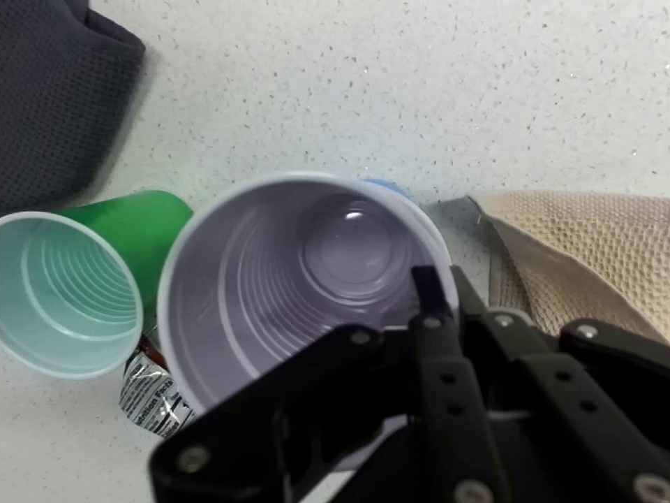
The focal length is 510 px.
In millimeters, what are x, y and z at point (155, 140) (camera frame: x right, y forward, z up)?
(-120, 345, 74)

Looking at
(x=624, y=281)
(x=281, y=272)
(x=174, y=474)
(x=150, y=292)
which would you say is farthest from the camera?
(x=624, y=281)

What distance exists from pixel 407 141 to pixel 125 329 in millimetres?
203

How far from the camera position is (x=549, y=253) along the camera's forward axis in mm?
287

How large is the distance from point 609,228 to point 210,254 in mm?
230

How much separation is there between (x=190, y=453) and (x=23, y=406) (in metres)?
0.438

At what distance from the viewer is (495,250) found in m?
0.333

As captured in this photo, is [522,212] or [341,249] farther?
[522,212]

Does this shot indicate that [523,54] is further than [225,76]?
No

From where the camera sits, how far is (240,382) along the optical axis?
19.4cm

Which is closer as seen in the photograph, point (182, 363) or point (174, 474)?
point (174, 474)

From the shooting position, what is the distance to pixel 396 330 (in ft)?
0.438

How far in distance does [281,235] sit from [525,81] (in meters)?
0.180

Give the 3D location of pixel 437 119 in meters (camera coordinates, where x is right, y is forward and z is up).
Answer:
(0.064, 0.316, 0.082)

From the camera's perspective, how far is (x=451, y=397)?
0.092 metres

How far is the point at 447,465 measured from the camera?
7.3 centimetres

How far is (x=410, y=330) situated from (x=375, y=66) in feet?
0.747

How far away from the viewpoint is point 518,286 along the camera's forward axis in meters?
0.325

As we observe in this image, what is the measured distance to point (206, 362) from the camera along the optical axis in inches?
7.27

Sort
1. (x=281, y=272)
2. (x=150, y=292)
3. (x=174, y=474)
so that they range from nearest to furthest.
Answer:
(x=174, y=474) → (x=281, y=272) → (x=150, y=292)

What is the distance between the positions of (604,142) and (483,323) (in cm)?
23.6

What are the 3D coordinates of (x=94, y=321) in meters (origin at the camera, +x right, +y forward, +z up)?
(-0.141, 0.303, -0.041)

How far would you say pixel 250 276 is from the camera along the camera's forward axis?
0.217 metres
